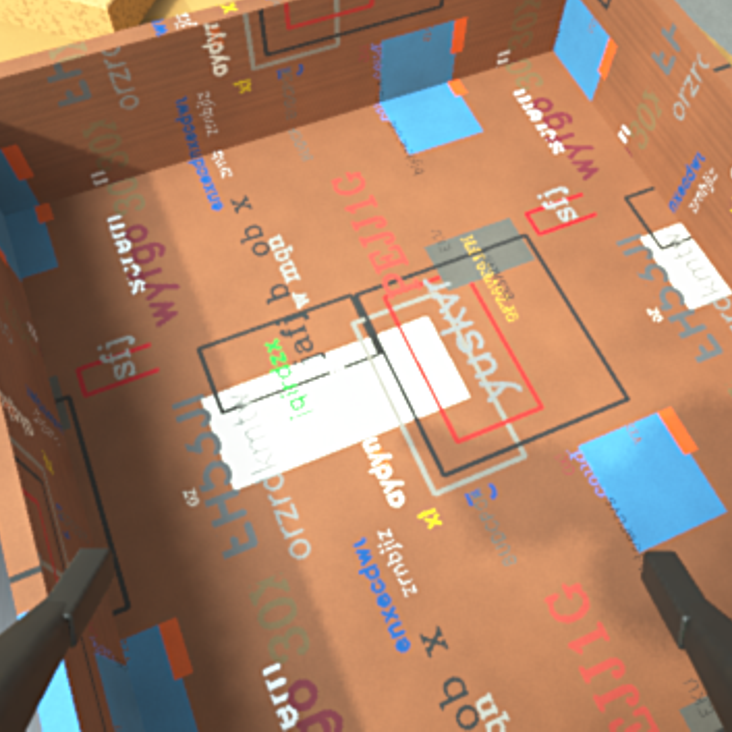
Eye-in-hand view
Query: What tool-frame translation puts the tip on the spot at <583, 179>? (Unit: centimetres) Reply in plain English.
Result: Move the gripper 8.2 cm right, 5.7 cm up and 19.1 cm forward.
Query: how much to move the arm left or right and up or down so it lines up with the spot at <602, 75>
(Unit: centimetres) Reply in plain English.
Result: 9.1 cm right and 9.7 cm up.
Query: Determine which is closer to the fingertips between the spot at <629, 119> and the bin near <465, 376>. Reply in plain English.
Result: Pretty sure it's the bin near <465, 376>.
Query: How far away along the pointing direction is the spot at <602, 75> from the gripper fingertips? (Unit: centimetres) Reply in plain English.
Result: 20.9 cm in the pointing direction.
